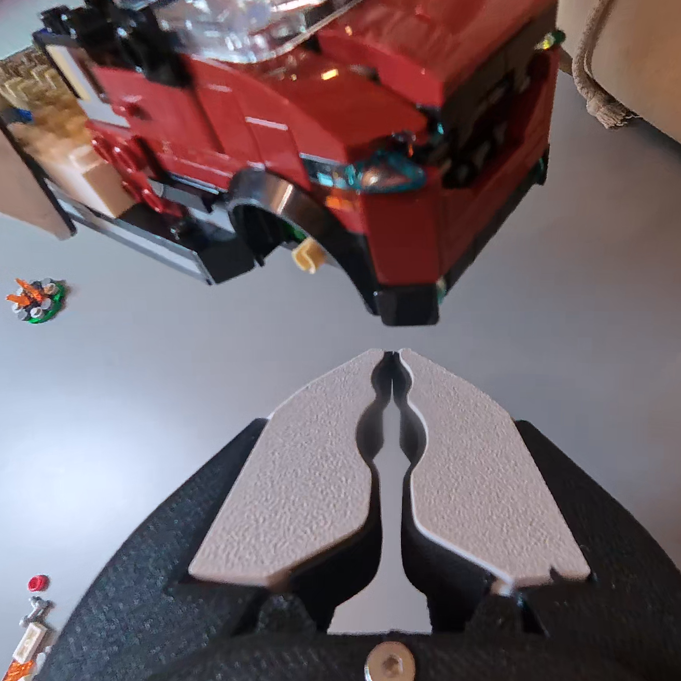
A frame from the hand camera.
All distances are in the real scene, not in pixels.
[request] Now find how far the spot at pixel column 408, row 567 is from the spot at pixel column 630, row 106.
[reply] 248 mm
[request] Which is nearest the camera out of the spot at pixel column 19, row 528 and the spot at pixel column 570, row 372?
[reply] the spot at pixel column 570, row 372
[request] What's the camera depth reading for the spot at pixel column 4, row 307?
[reply] 329 mm
